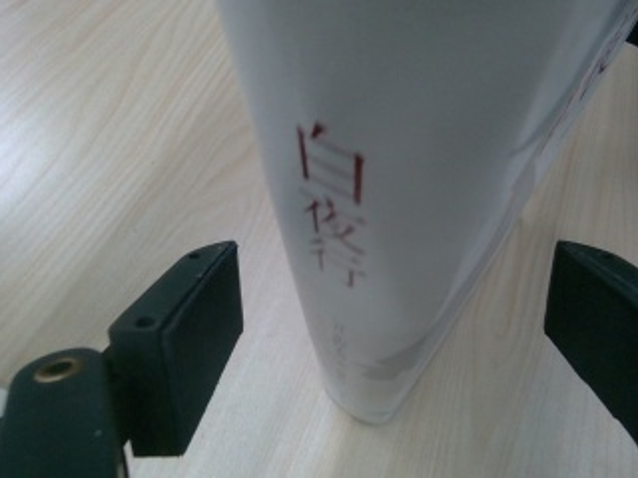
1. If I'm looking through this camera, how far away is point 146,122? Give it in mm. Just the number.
296
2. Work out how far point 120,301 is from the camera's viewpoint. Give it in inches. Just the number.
9.1
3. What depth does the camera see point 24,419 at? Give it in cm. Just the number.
5.8
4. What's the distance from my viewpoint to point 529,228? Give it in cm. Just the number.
24.9
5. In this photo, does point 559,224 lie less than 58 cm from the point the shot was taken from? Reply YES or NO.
YES
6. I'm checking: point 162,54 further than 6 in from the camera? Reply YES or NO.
YES
